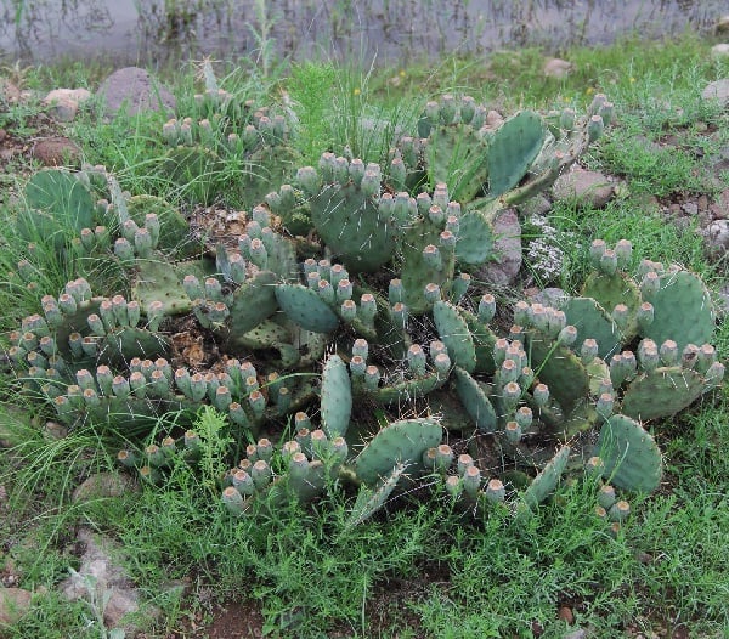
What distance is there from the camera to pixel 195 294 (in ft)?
9.98

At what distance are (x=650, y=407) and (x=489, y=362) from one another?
0.51m

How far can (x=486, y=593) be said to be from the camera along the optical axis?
8.87ft

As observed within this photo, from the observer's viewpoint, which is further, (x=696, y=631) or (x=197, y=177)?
(x=197, y=177)

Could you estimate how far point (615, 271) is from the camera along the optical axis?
314 cm

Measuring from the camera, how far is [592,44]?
6.78 meters

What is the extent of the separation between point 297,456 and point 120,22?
17.0ft

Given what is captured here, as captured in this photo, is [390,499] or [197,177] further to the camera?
[197,177]

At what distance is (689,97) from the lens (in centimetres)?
455

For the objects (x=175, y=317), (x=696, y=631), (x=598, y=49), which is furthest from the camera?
(x=598, y=49)

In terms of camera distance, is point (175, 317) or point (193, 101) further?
point (193, 101)

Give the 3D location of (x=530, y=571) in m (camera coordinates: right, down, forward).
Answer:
(0.46, 0.70, 2.71)

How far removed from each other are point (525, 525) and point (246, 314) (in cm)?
105

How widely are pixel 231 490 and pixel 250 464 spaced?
0.12 metres

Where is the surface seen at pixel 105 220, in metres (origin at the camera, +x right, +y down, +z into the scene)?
(-0.91, -0.35, 3.45)

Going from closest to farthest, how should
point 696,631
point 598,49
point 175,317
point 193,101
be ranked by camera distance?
point 696,631 → point 175,317 → point 193,101 → point 598,49

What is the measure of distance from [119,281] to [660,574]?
1970mm

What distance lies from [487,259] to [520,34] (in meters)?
3.79

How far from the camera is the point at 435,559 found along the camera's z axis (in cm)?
279

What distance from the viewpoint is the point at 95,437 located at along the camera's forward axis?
9.85 feet

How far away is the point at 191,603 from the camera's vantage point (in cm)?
271

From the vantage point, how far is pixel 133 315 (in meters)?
2.97

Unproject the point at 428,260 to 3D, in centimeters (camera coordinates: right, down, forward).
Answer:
(20, -18, 302)
